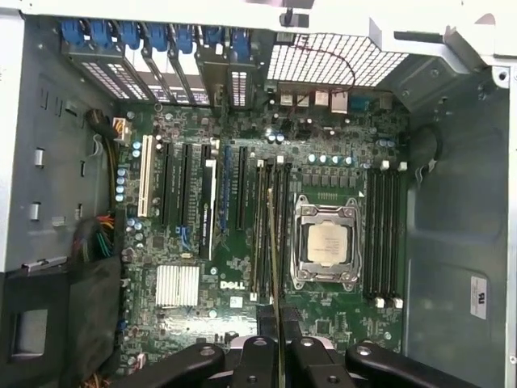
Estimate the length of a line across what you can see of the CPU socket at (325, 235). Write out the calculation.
Actual size ≈ 8.2 cm
Edge pixels: (325, 205), (325, 281)
Apparent size = 281 - 205 = 76 px
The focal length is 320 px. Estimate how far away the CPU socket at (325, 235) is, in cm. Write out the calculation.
Distance from the camera = focal length * actual size / apparent size = 320 * 8.2 / 76 = 34.5 cm
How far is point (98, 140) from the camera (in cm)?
31.0
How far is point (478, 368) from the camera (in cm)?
23.6
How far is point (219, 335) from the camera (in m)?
0.343
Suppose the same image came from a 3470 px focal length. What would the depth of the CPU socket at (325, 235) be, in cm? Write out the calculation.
Distance from the camera = focal length * actual size / apparent size = 3470 * 8.2 / 76 = 374.4 cm
